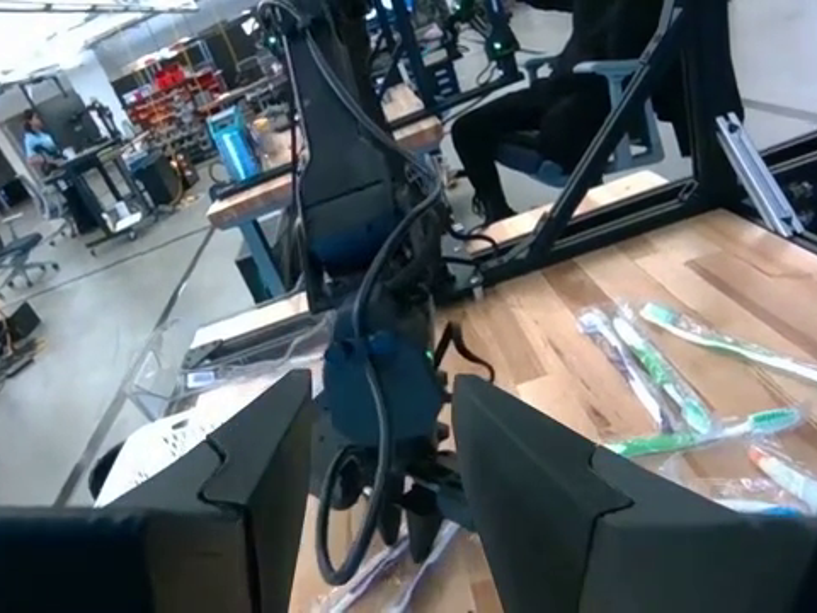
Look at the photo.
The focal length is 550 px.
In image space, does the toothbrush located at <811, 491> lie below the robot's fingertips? Yes
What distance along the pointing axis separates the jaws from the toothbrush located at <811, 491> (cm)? 20.3cm
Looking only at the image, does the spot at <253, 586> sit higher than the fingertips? No
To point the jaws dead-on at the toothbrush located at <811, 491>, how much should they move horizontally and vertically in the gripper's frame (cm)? Right by 30.3cm, down by 17.9cm
